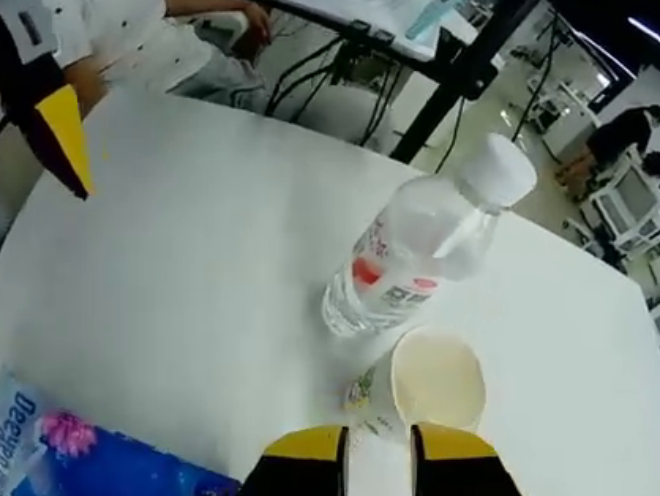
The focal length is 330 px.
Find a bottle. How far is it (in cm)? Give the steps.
Pixel: (430, 237)
Endpoints: (395, 193), (453, 280)
Size in the image = sqrt((453 - 395)^2 + (280 - 193)^2) = 105 px
Real size: about 5.4 cm
Distance from the camera = focal length * real size / size in the image = 330 * 5.4 / 105 = 17.0 cm
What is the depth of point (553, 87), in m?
3.276
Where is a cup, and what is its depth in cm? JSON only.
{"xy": [427, 381], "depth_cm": 17.6}
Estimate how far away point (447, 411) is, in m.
0.174
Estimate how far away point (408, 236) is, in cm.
16.1
